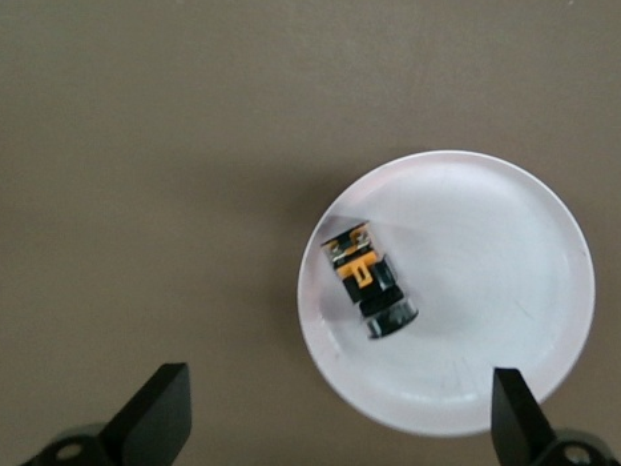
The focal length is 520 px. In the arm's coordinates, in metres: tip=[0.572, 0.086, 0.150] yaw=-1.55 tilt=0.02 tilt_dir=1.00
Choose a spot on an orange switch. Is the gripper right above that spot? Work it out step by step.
Orange switch: pixel (372, 280)
Where the gripper would land: (364, 265)
Gap right in the image ≈ 0.005 m
Gap up in the image ≈ -0.009 m
Image right, in the arm's axes = (cos(yaw), sin(yaw)) = (cos(-1.55), sin(-1.55)) = (0.021, -1.000)
Image up, in the arm's axes = (-sin(yaw), cos(yaw)) = (1.000, 0.021)
Move = gap right * image right + gap up * image up = 0.005 * (0.021, -1.000) + (-0.009) * (1.000, 0.021) = (-0.009, -0.005) m
Target = tip + move = (0.572, 0.086) + (-0.009, -0.005) = (0.563, 0.081) m
Length of the move = sqrt((-0.009)^2 + (-0.005)^2) = 0.010 m
Lined up (within 0.02 m)? 0.010 < 0.02, so yes
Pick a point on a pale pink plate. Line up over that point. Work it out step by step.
Pale pink plate: pixel (496, 285)
Where the gripper would land: (364, 265)
Gap right in the image ≈ 0.083 m
Gap up in the image ≈ -0.016 m
Image right, in the arm's axes = (cos(yaw), sin(yaw)) = (cos(-1.55), sin(-1.55)) = (0.021, -1.000)
Image up, in the arm's axes = (-sin(yaw), cos(yaw)) = (1.000, 0.021)
Move = gap right * image right + gap up * image up = 0.083 * (0.021, -1.000) + (-0.016) * (1.000, 0.021) = (-0.014, -0.083) m
Target = tip + move = (0.572, 0.086) + (-0.014, -0.083) = (0.558, 0.003) m
Length of the move = sqrt((-0.014)^2 + (-0.083)^2) = 0.084 m
Already lined up (within 0.02 m)? 0.084 >= 0.02, so no
